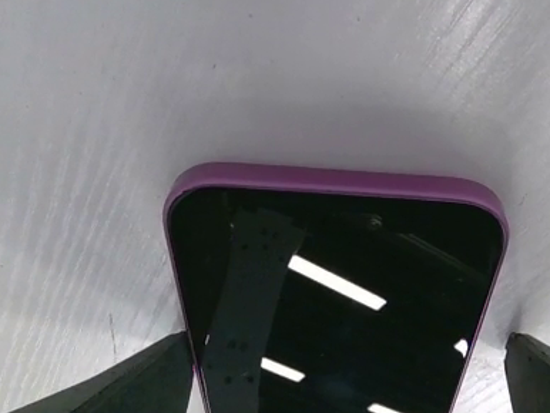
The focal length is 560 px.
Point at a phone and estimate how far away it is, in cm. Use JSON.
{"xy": [334, 286], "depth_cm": 12.6}
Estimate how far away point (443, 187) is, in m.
0.114
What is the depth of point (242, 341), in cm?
13.9
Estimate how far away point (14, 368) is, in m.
0.166
